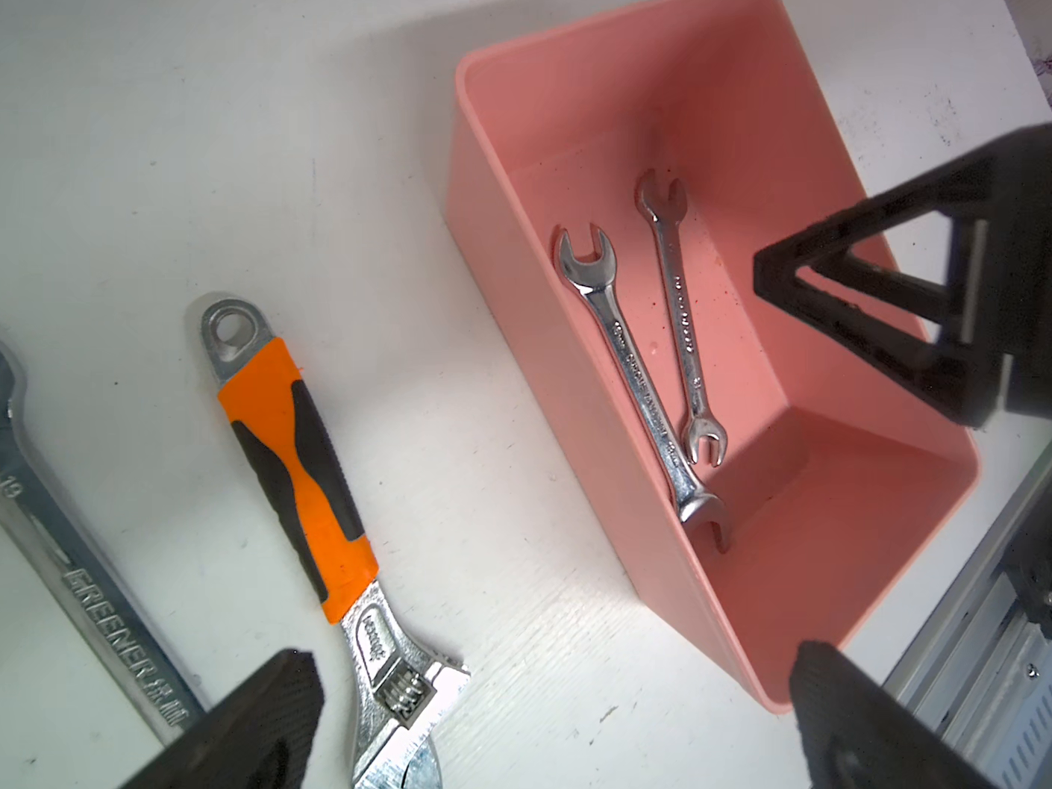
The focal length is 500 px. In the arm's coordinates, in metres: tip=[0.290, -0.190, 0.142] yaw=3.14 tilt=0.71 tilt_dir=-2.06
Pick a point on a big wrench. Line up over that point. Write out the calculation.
Big wrench: at (8, 486)
Spot straight below the gripper: (447, 556)
Error right in the image: about -0.144 m
Error up in the image: about 0.031 m
Image right, in the arm's axes = (cos(yaw), sin(yaw)) = (cos(3.14), sin(3.14)) = (-1.000, 0.002)
Image up, in the arm's axes = (-sin(yaw), cos(yaw)) = (-0.002, -1.000)
Move = error right * image right + error up * image up = -0.144 * (-1.000, 0.002) + 0.031 * (-0.002, -1.000) = (0.144, -0.031) m
Goal = tip + move = (0.290, -0.190) + (0.144, -0.031) = (0.434, -0.221) m
Distance to move = sqrt(0.144^2 + (-0.031)^2) = 0.147 m
Lined up before moving (within 0.02 m)? 0.147 >= 0.02, so no
